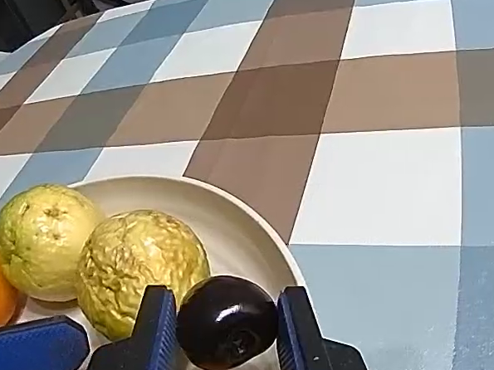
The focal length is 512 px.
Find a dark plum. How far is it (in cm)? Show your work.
Position in the image: (230, 324)
Opposite edges: (202, 282), (247, 360)
Size in pixels = √((247 − 202)² + (360 − 282)²) = 90 px
True size ≈ 2.2 cm
Depth = focal length × true size ÷ size in pixels = 512 × 2.2 ÷ 90 = 12.5 cm
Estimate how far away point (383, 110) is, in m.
0.24
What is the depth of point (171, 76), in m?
0.34
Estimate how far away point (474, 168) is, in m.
0.19
